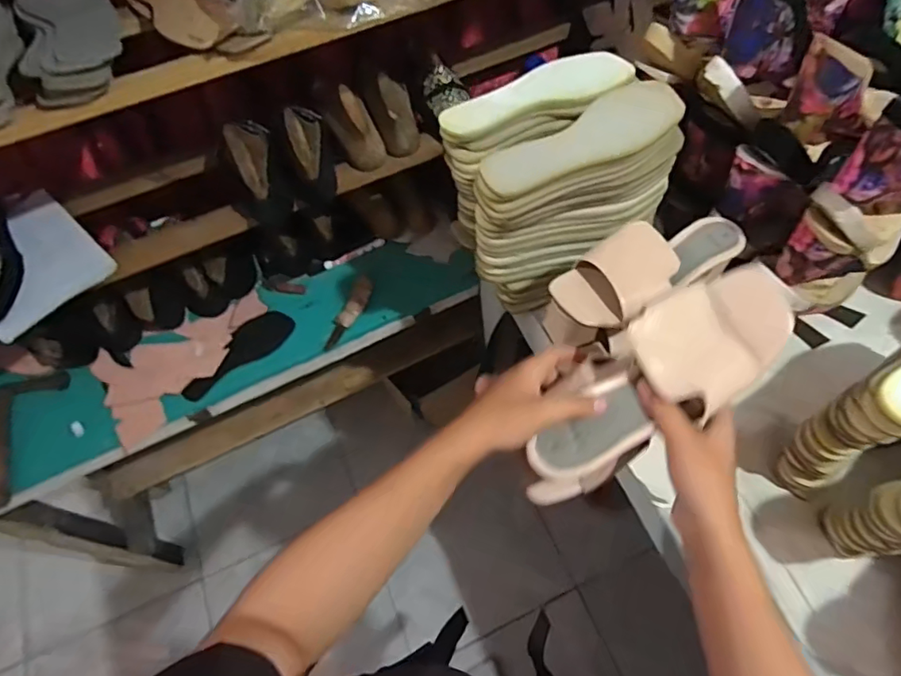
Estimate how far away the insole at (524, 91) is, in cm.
63.8
